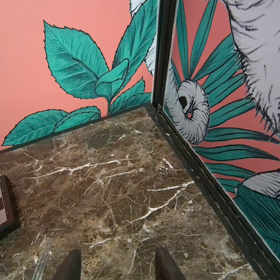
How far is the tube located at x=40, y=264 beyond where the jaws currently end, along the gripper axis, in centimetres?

Estimated 17.0 cm.

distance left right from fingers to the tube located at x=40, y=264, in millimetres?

Roughly 156 mm to the left.

